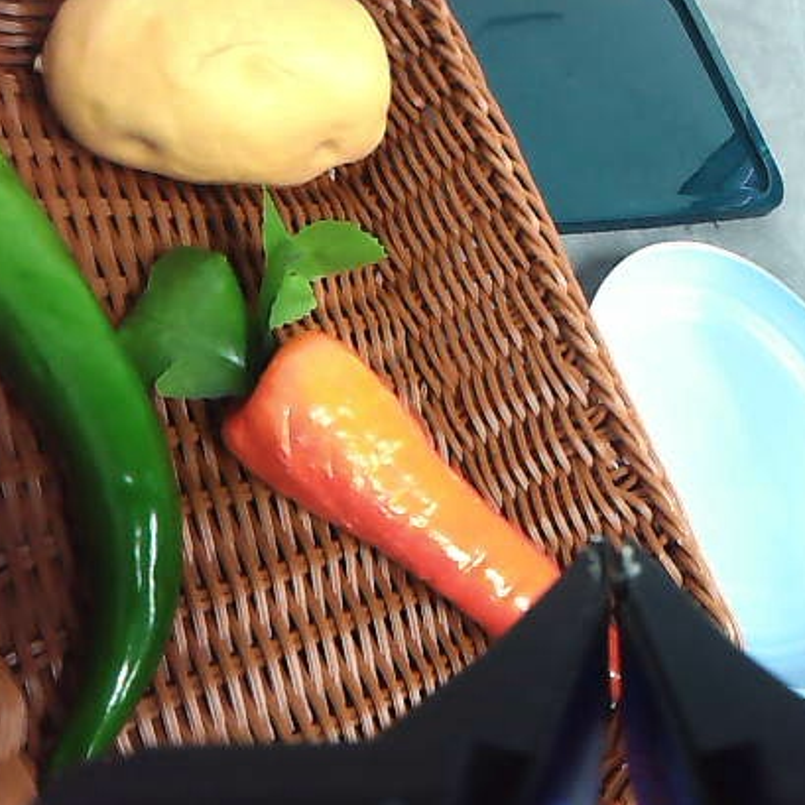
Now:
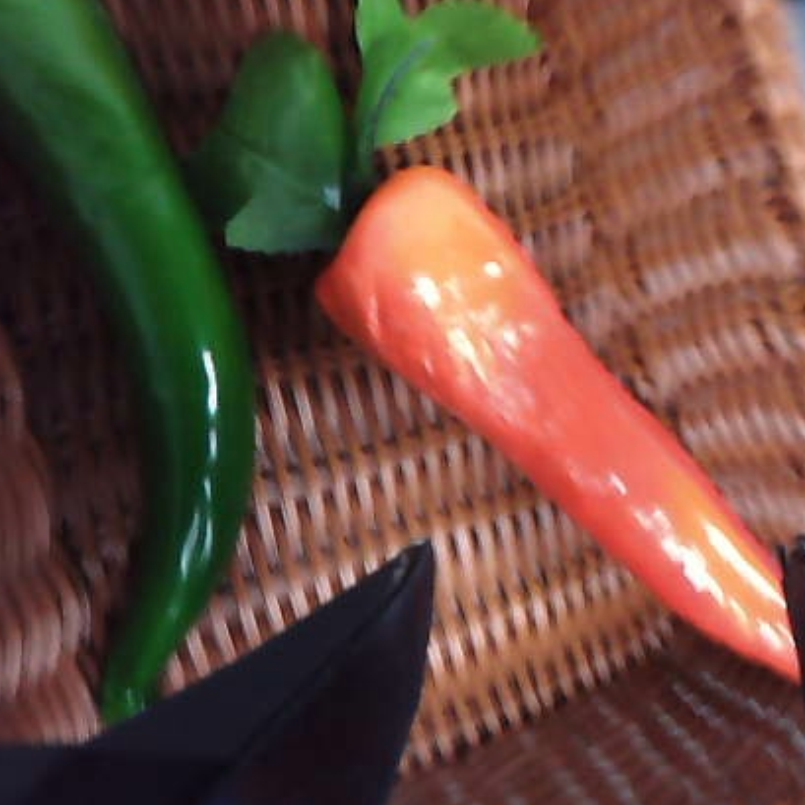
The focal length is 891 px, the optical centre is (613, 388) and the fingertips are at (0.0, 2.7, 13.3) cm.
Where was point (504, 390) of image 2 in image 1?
[391, 491]
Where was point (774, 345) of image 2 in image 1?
[580, 454]
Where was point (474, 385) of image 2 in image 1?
[368, 486]
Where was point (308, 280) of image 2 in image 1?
[216, 426]
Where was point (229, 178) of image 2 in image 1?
[153, 350]
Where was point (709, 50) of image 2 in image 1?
[509, 253]
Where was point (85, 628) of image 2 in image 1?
[24, 734]
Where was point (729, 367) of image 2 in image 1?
[547, 478]
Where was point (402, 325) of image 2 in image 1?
[310, 442]
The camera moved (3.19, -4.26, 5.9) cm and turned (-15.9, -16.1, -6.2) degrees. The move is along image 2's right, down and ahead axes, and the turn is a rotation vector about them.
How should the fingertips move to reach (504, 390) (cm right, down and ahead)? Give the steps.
Match in image 1: (391, 491)
Lens distortion: small
Without the rotation = (391, 491) rotated by (15.9, 16.1, 6.2) degrees = (650, 231)
Parallax in y = 231 − 390 = -159 px
Pixels from centre = 231 − 388 = -157 px
Depth = (focal length × move down − pixels from centre × move ahead) / parallax = (891 × (-4.26) − (-157) × 5.9) / (-159) = (-3795.66 − (-926.3)) / (-159) = -2869.36 / (-159) = 18.0 cm
Right of the camera = (x − centre x) × depth / focal length = (504 − 613) × 18.0 / 891 = -2.2 cm
Down from the camera = (y − centre y) × depth / focal length = (390 − 388) × 18.0 / 891 = 0.0 cm
From the fingertips = (right, down, depth) − fingertips = (-2.2, 0.0, 18.0) − (0.0, 2.7, 13.3) = (-2.2, -2.7, 4.7) cm
Between the fingers? no
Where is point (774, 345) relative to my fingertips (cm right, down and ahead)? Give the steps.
Match in image 1: (580, 454)
Lens distortion: small
Without the rotation = (580, 454) rotated by (15.9, 16.1, 6.2) degrees = (844, 211)
Parallax in y = 211 − 345 = -134 px
Pixels from centre = 211 − 388 = -177 px
Depth = (focal length × move down − pixels from centre × move ahead) / parallax = (891 × (-4.26) − (-177) × 5.9) / (-134) = (-3795.66 − (-1044.3)) / (-134) = -2751.36 / (-134) = 20.5 cm
Right of the camera = (x − centre x) × depth / focal length = (774 − 613) × 20.5 / 891 = 3.7 cm
Down from the camera = (y − centre y) × depth / focal length = (345 − 388) × 20.5 / 891 = -1.0 cm
From the fingertips = (right, down, depth) − fingertips = (3.7, -1.0, 20.5) − (0.0, 2.7, 13.3) = (3.7, -3.7, 7.2) cm
Between the fingers? no
